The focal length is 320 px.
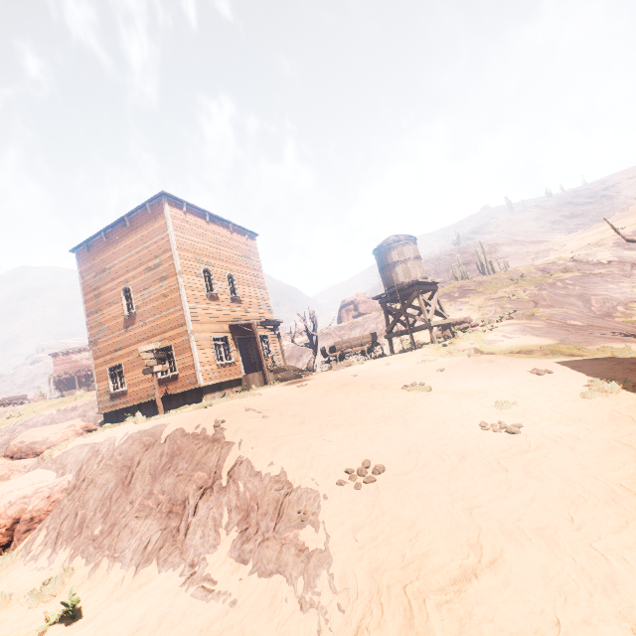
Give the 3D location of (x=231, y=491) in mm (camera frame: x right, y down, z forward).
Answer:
(-1645, 3280, 6016)

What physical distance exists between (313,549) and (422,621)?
67.0 inches

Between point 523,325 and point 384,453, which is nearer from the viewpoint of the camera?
point 384,453

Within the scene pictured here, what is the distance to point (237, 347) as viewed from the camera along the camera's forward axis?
18.4 meters

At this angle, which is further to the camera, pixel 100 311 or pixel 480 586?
pixel 100 311

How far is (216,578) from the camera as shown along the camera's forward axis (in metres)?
4.65

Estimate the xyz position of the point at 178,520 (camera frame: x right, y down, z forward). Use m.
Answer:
(-2.65, 3.84, 6.04)

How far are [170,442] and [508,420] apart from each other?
7.96 m

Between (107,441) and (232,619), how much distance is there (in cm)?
835

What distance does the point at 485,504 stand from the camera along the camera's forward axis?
13.8 feet

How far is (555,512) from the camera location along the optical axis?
3.85 m

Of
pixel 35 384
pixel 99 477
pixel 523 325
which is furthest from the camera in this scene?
pixel 35 384

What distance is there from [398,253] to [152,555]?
16.1 meters

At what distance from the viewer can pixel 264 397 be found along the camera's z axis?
11.2 metres

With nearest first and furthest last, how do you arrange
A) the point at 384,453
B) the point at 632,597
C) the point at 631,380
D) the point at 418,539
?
the point at 632,597
the point at 418,539
the point at 384,453
the point at 631,380

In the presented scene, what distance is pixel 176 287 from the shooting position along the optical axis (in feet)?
53.2

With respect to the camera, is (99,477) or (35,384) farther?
(35,384)

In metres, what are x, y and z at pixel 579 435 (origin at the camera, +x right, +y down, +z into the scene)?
(4.55, 2.05, 5.52)

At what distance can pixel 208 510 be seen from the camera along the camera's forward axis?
19.3ft

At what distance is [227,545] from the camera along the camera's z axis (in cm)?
512

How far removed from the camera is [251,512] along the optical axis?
5418mm

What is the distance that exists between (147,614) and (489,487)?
17.1 ft

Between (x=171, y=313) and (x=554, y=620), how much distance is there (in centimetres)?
1683
